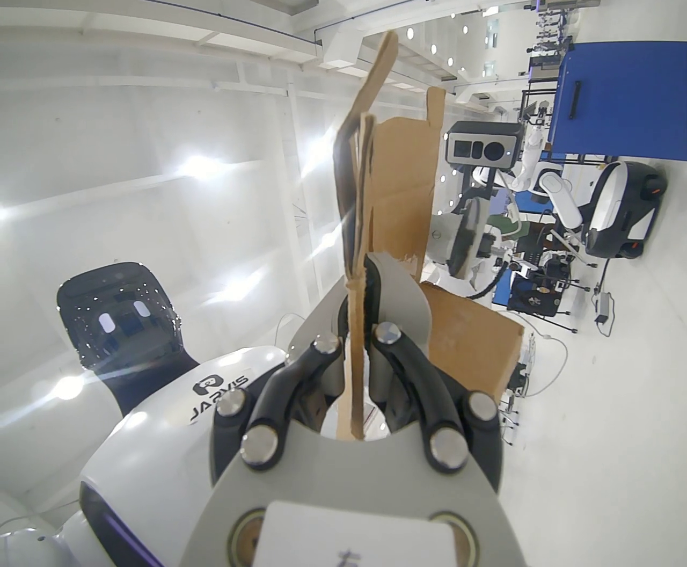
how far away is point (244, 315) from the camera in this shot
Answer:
4.50 metres
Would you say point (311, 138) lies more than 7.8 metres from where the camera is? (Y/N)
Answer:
N
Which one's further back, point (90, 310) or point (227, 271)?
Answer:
Point (227, 271)
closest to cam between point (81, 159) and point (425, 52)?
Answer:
Point (81, 159)
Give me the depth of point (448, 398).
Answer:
0.07 metres
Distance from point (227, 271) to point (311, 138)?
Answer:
3.01 metres
